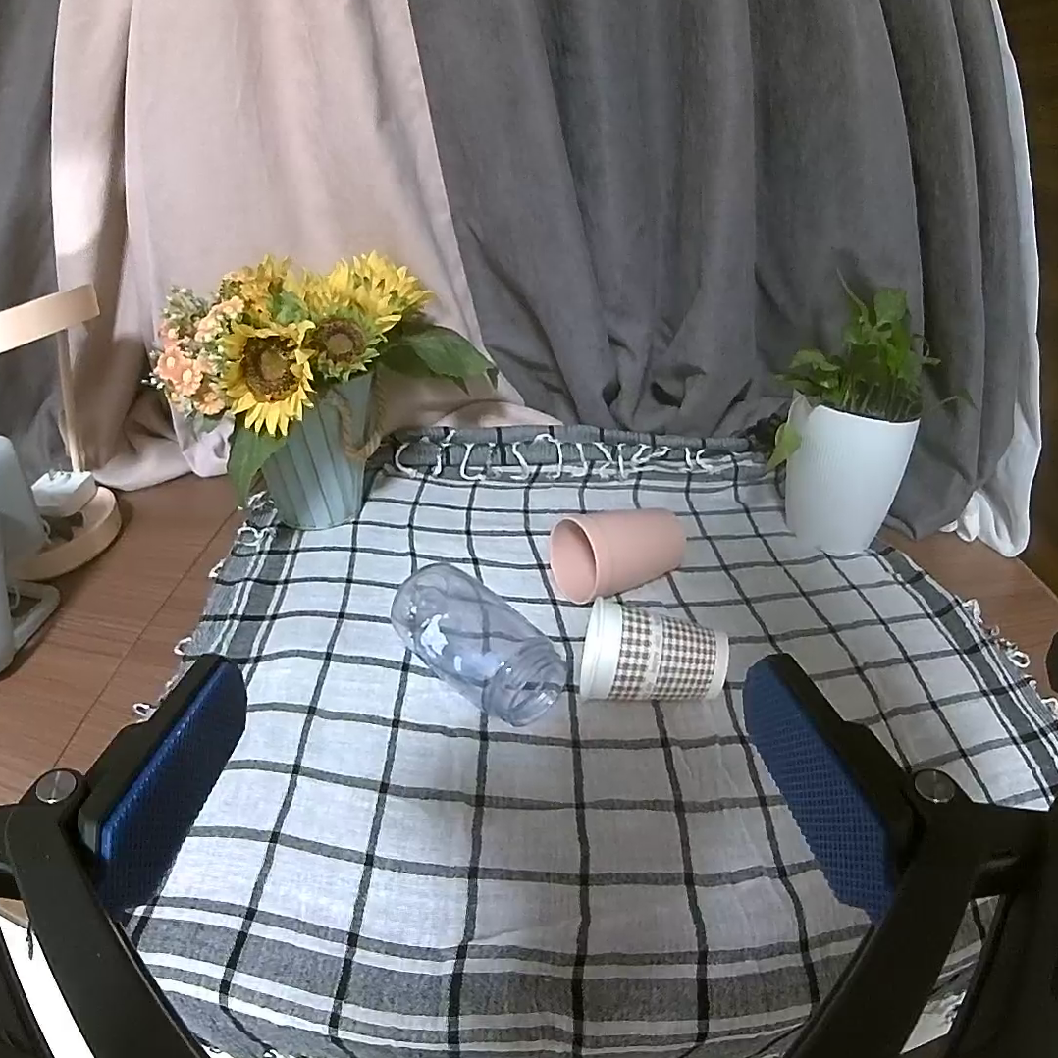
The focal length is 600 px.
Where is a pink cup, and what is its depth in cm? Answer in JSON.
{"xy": [602, 555], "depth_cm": 47.0}
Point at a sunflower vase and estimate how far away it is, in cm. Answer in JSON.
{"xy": [313, 480], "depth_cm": 58.6}
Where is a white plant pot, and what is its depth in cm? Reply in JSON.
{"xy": [847, 466], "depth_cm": 50.8}
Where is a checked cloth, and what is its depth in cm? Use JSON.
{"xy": [400, 883], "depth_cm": 27.5}
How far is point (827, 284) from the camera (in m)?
0.579
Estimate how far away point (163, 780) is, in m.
0.072
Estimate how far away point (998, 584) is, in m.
0.490
